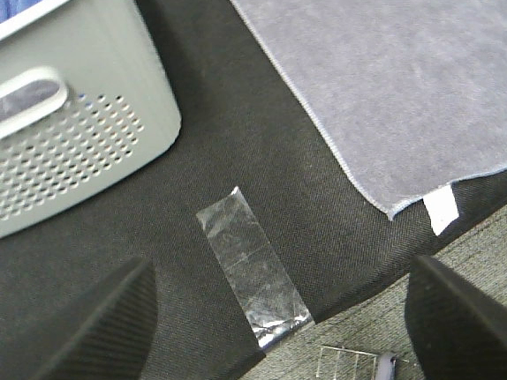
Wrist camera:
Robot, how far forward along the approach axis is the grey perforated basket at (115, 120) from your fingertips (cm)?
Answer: Around 23.7 cm
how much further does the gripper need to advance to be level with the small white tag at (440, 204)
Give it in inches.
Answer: Around 9.1 in
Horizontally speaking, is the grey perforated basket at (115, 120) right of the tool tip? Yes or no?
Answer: No
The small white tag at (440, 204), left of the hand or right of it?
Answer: Right
